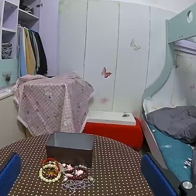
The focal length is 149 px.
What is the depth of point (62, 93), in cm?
117.4
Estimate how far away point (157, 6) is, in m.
1.35
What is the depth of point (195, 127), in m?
0.93
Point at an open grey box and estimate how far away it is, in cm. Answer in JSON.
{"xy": [71, 150], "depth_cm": 42.4}
